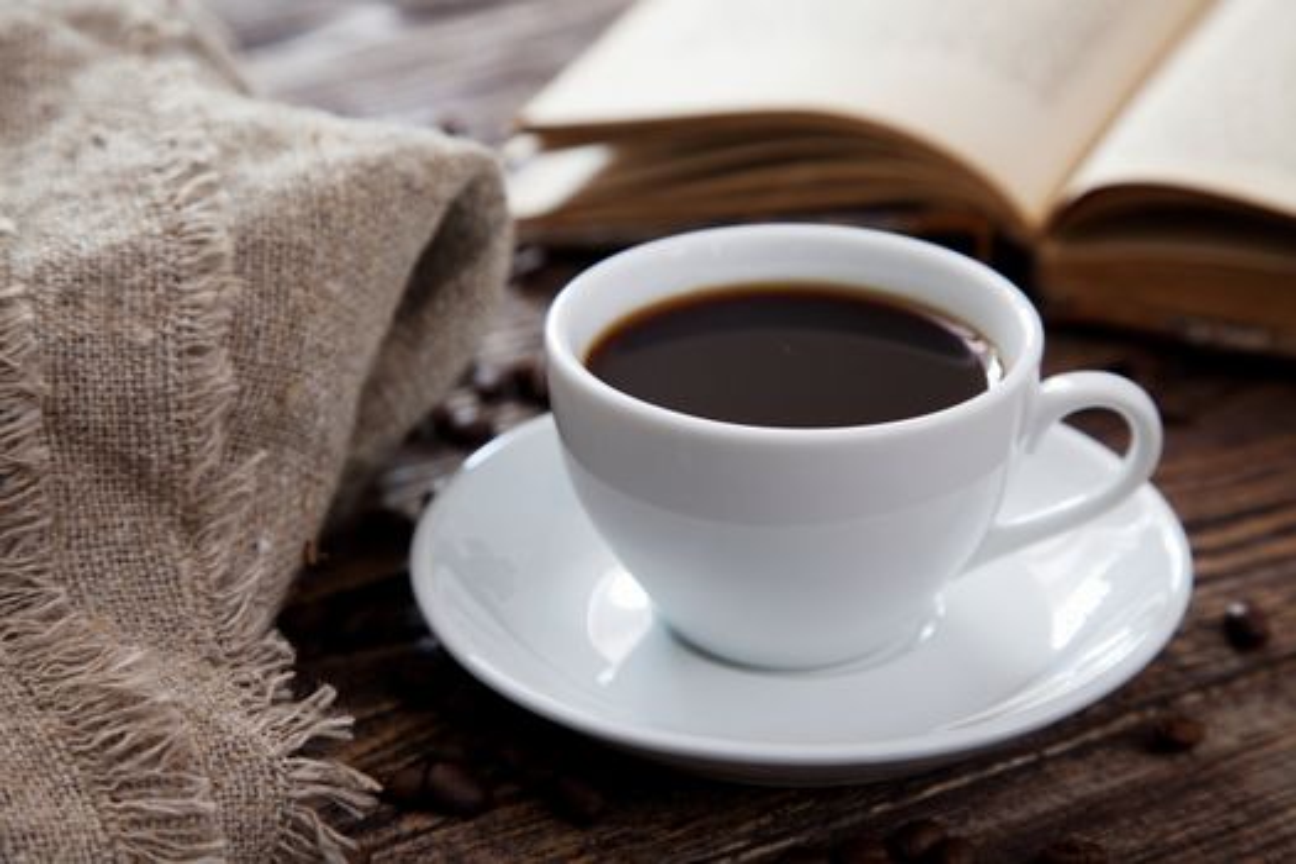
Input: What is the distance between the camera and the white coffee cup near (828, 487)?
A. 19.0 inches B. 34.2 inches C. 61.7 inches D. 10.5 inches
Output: A
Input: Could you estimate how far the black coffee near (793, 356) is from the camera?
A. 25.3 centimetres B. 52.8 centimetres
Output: B
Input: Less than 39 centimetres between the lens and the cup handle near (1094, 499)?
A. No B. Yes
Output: A
